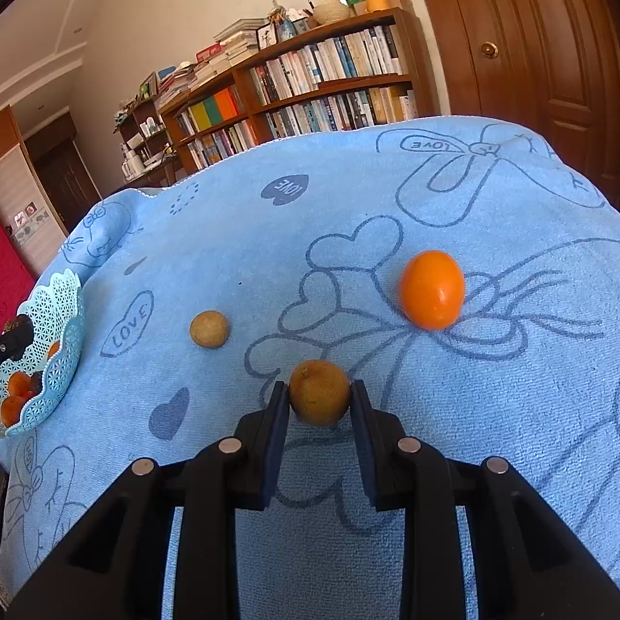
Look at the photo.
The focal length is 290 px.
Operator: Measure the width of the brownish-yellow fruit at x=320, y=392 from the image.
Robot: Approximately 2.4 cm.
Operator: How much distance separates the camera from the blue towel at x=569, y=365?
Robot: Somewhere near 10.8 cm.
